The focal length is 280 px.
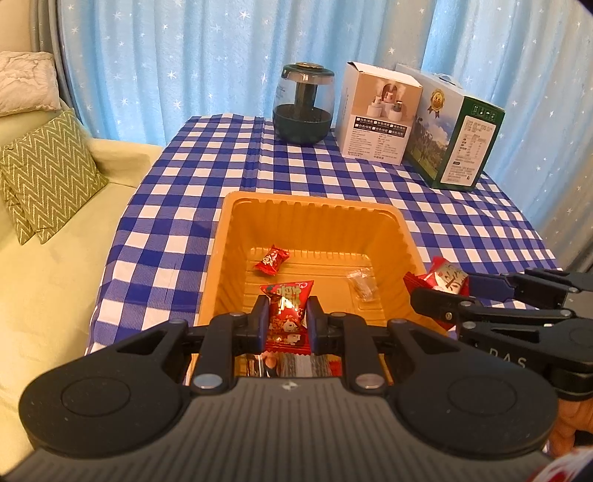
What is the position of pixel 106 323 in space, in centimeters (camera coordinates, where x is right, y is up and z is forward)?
(-19.3, -9.4, 23.4)

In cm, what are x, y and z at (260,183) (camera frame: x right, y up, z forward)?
(-4.5, 8.2, 43.5)

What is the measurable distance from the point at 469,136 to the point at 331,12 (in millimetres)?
503

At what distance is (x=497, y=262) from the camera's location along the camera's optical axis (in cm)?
36.8

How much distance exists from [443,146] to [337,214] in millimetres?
297

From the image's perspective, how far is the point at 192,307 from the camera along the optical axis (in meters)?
0.269

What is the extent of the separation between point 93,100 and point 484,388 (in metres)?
1.344

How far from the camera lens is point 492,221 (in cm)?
43.4

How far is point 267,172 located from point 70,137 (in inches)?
33.98

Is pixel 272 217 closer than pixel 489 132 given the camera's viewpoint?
Yes

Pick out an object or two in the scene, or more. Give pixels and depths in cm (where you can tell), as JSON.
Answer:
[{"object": "small red snack packet", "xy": [287, 308], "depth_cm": 14.5}, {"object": "clear wrapper", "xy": [360, 282]}, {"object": "red wrapped candy", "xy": [271, 260], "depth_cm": 30.3}, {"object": "orange plastic tray", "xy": [319, 219], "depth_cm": 32.2}]

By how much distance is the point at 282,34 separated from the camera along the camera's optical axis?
62.7 centimetres

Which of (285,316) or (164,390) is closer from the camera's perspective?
(164,390)

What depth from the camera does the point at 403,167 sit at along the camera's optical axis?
1.775 ft

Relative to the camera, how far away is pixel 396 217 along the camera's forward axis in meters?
0.317

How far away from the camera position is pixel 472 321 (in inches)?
4.33

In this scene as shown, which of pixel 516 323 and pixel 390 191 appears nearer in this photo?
pixel 516 323

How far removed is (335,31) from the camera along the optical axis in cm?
62.9
